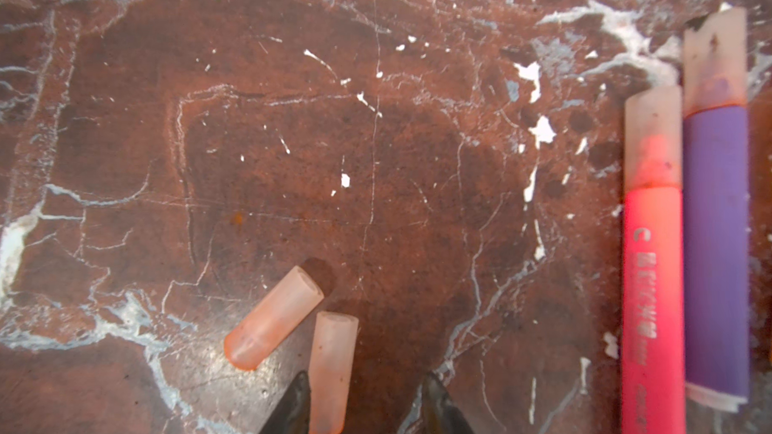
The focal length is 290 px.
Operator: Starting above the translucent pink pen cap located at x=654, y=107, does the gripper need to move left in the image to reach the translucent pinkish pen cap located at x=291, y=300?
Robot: yes
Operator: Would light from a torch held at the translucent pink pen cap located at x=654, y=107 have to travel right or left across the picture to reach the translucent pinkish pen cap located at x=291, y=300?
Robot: left
